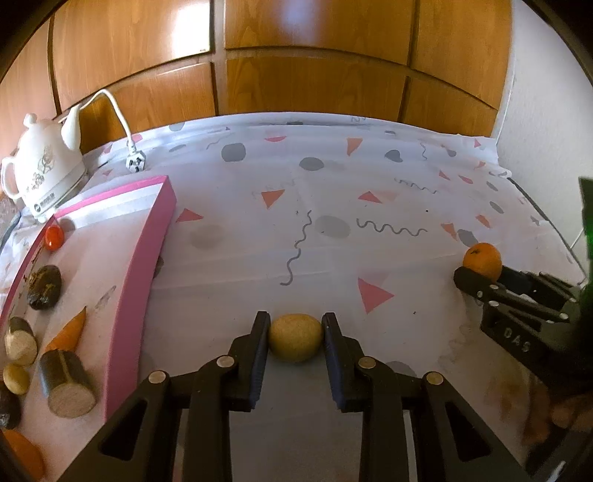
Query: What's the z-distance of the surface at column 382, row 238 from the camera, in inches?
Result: 7.2 in or so.
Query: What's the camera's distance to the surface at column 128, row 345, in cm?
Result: It's about 9.0 cm away.
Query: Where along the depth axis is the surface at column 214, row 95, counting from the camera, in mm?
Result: The depth is 317 mm.
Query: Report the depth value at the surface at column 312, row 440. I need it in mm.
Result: 82 mm from the camera.
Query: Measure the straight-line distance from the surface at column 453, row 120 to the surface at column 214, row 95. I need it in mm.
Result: My estimate is 562 mm.
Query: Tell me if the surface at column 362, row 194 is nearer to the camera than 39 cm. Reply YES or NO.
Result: YES
